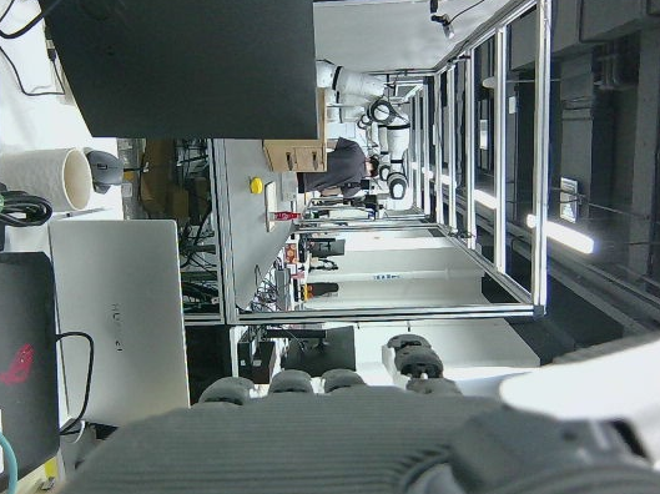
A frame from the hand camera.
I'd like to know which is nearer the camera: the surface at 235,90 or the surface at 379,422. The surface at 379,422 sits closer.
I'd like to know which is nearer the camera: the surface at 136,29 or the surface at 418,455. The surface at 418,455 sits closer.
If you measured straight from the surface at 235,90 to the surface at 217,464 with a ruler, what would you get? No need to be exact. I'd say 721 millimeters.
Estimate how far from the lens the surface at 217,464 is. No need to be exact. Roughly 86 millimeters.
